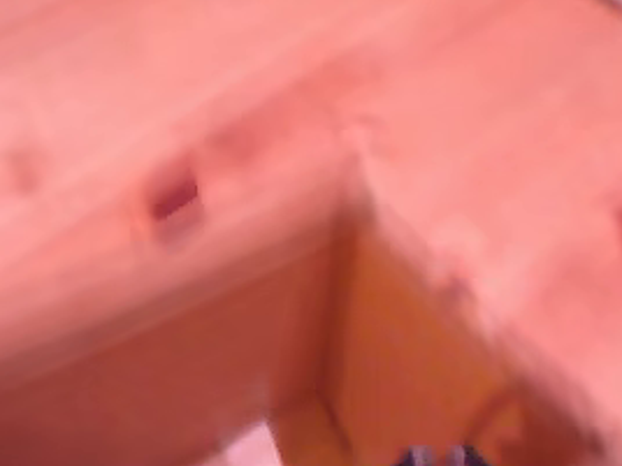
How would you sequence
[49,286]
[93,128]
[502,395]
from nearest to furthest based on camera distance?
[502,395]
[49,286]
[93,128]

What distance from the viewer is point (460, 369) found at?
0.913 ft

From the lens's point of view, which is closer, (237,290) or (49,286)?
(237,290)

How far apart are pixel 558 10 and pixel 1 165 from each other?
1.112 ft

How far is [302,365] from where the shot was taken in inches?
14.10

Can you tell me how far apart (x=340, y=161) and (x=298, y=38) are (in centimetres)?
10.2

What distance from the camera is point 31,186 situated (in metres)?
0.52

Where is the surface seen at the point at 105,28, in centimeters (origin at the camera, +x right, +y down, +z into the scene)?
(-11.4, -11.4, 60.1)

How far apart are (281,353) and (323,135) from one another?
0.750ft

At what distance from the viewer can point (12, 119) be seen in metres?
0.55

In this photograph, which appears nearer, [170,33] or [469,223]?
[469,223]

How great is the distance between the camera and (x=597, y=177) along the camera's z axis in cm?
54.0

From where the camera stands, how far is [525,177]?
1.762 feet

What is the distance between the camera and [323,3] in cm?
62.8

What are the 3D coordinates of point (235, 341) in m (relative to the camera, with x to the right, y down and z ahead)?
(-0.023, 0.033, 0.317)

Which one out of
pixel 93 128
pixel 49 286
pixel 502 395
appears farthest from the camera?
pixel 93 128

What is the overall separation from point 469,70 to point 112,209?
0.22 meters

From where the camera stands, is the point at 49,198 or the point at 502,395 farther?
the point at 49,198

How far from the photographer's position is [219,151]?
538 mm

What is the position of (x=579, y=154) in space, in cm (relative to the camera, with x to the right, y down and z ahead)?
(14.3, -4.2, 55.1)

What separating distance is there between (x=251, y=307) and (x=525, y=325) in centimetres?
20.4

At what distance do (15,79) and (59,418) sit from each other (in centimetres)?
31.3

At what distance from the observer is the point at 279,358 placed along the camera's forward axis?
0.34m
